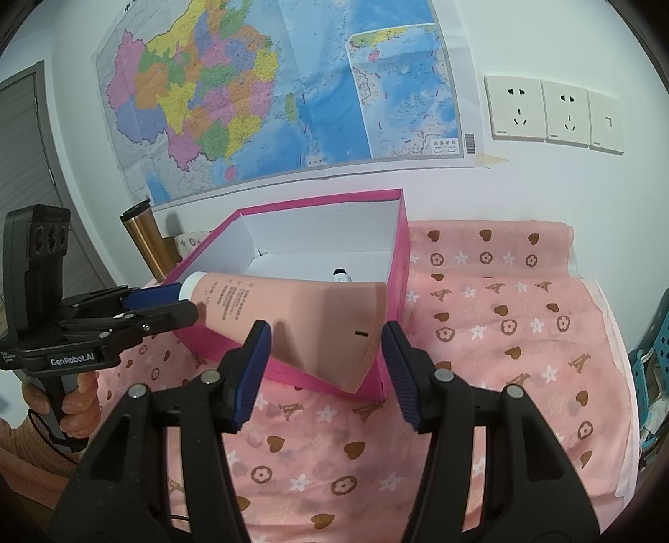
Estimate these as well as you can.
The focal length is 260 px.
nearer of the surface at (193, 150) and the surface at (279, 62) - The surface at (279, 62)
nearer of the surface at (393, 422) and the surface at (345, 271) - The surface at (393, 422)
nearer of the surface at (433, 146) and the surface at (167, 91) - The surface at (433, 146)
